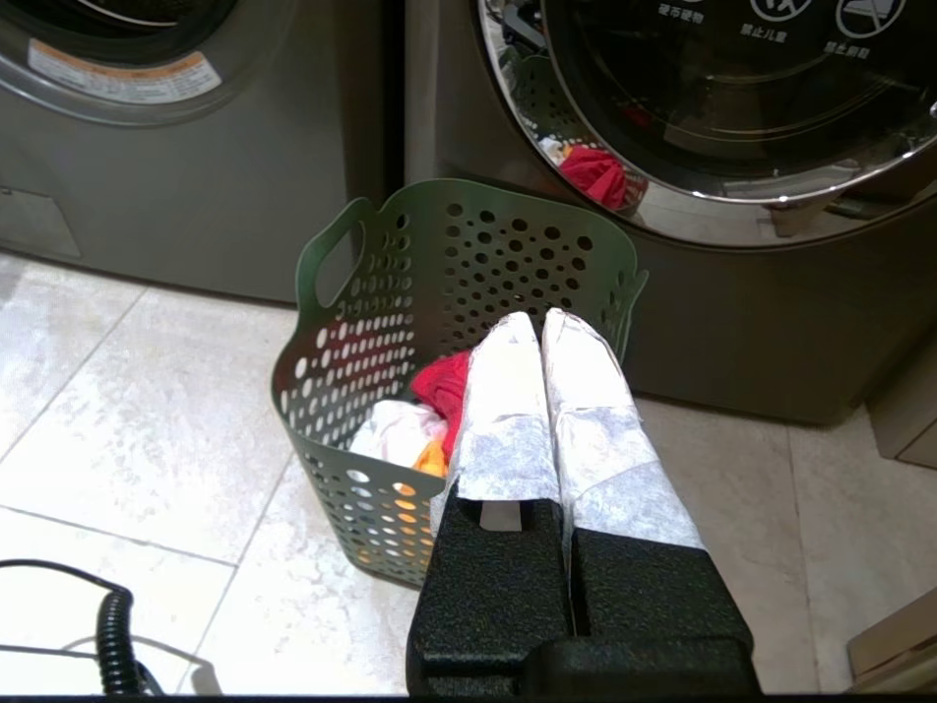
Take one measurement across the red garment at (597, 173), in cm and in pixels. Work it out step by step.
Actual size ≈ 7.4 cm
Endpoints: (570, 153), (625, 194)
Apparent size = √((625 − 570)² + (194 − 153)²) = 69 px
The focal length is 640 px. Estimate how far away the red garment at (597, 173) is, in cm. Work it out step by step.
Distance = focal length × actual size / apparent size = 640 × 7.4 / 69 = 68.6 cm
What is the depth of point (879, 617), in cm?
75.9
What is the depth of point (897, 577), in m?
0.795
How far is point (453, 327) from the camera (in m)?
0.873
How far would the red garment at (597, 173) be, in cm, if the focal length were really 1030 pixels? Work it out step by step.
Distance = focal length × actual size / apparent size = 1030 × 7.4 / 69 = 110.5 cm
